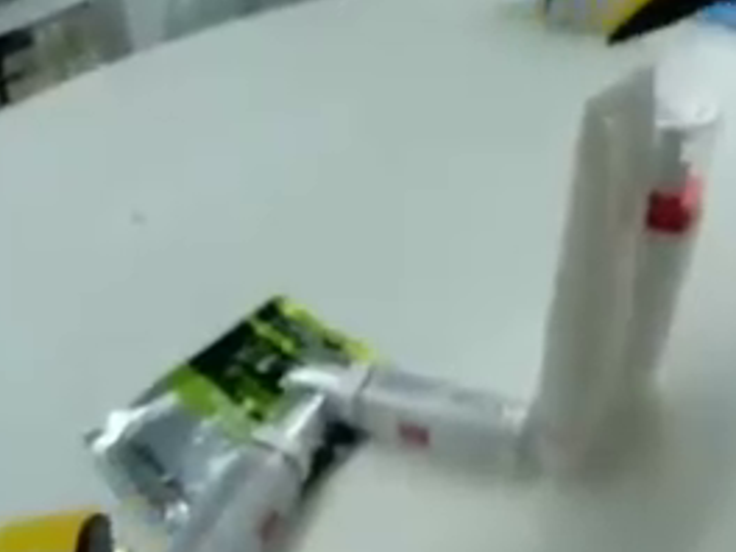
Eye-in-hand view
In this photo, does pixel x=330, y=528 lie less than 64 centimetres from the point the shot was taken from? Yes
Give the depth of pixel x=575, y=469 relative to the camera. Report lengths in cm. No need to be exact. 27 centimetres
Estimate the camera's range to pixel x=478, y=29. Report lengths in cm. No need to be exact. 94 centimetres
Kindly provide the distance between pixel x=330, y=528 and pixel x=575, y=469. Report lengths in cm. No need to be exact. 12 centimetres
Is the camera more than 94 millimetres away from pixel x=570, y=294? Yes
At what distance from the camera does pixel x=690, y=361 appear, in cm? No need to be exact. 31 centimetres
